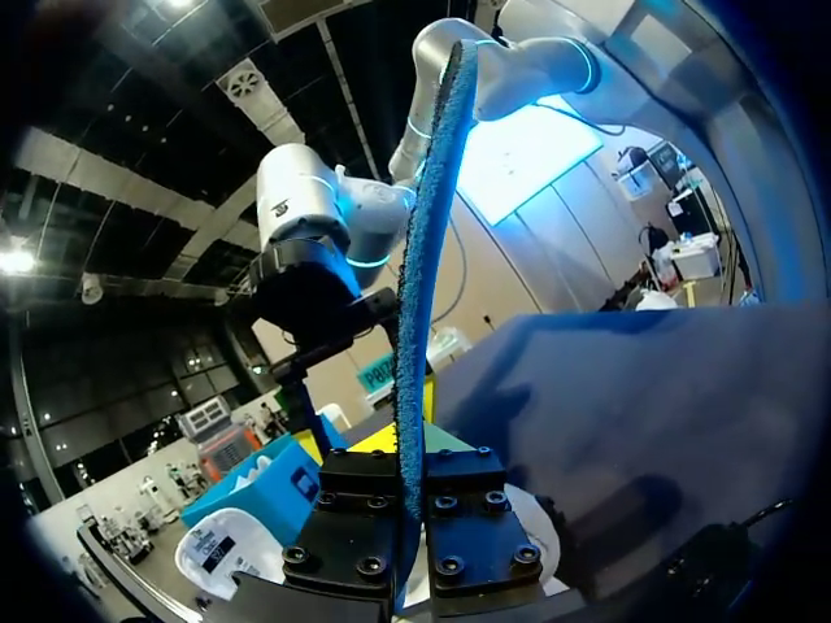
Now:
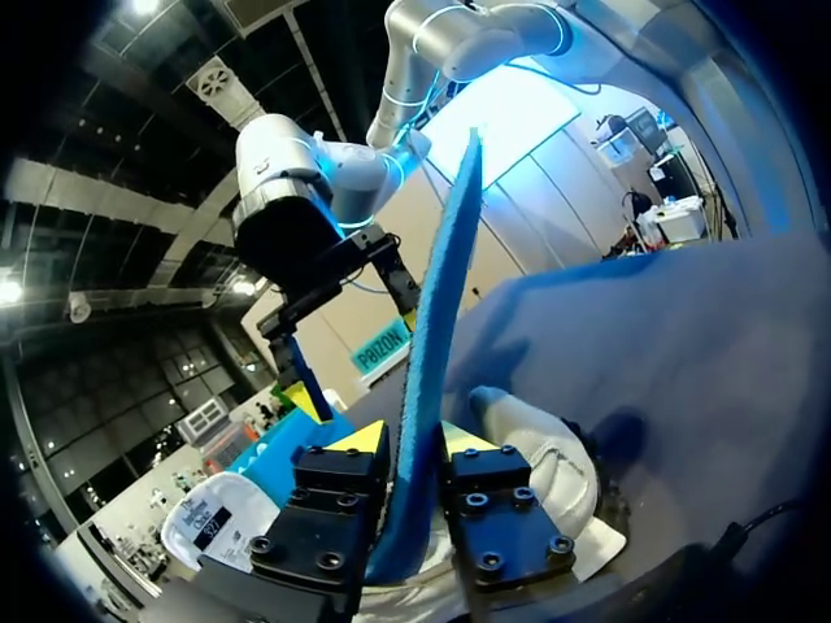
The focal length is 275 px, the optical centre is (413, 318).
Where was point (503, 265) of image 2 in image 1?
[515, 293]
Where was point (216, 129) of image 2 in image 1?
[243, 130]
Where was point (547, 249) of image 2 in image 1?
[560, 280]
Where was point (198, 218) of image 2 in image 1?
[218, 217]
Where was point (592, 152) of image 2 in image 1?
[612, 184]
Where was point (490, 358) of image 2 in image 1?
[493, 400]
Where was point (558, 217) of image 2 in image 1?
[574, 248]
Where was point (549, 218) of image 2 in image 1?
[565, 249]
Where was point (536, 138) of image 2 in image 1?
[558, 169]
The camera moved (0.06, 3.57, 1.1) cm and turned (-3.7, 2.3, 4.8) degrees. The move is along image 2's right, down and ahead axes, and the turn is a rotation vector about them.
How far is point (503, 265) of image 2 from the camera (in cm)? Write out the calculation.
Match in image 1: (515, 293)
Lens distortion: small
Without the rotation = (515, 293) rotated by (3.7, -2.3, -4.8) degrees = (500, 267)
Disparity in x = 500 − 503 = -3 px, too small to triangulate
Depth by eye ≈ 205.6 cm
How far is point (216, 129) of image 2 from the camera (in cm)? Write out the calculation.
Match in image 1: (243, 130)
Lens distortion: too large to triangulate
Depth by eye ≈ 323.4 cm
